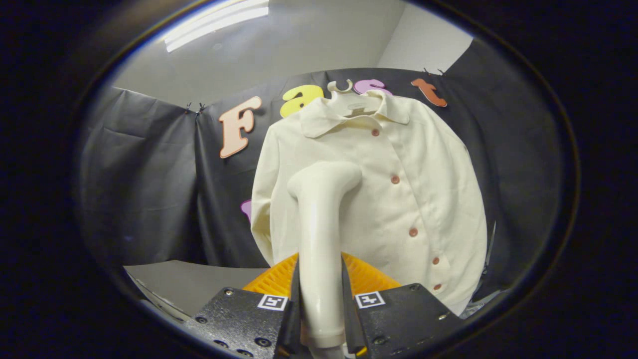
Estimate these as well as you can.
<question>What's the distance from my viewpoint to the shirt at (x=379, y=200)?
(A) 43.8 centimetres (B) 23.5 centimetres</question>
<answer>B</answer>
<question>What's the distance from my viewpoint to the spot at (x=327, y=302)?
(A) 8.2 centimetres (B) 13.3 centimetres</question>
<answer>A</answer>
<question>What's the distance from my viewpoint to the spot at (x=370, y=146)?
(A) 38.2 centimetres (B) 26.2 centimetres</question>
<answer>B</answer>
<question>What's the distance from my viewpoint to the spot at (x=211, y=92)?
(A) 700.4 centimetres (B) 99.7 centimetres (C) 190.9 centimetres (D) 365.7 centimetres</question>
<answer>B</answer>
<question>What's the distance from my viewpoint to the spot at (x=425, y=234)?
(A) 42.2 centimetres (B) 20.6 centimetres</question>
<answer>B</answer>
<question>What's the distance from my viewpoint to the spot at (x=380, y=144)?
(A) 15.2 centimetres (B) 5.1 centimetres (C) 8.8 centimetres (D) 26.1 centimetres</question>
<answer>D</answer>
